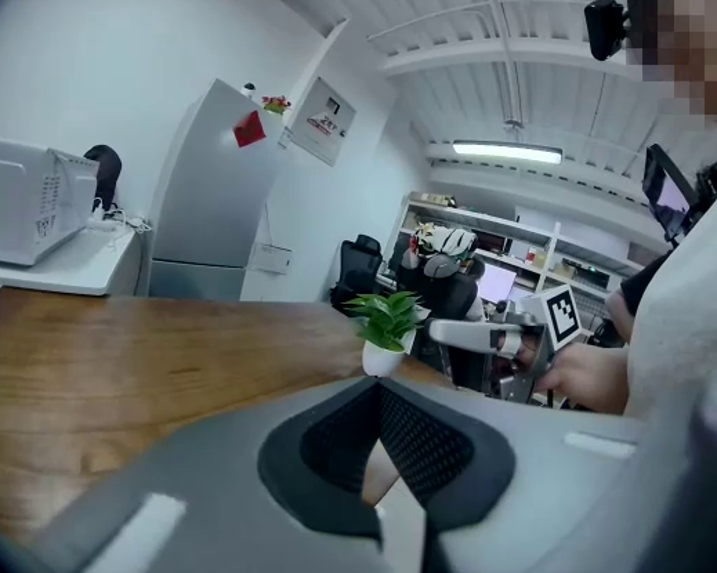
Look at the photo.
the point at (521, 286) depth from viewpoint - 6.2 feet
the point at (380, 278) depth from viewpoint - 8.0 feet
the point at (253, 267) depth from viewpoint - 5.0 feet
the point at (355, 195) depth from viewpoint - 6.6 feet
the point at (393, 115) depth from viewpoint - 6.6 feet
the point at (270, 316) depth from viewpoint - 2.0 feet
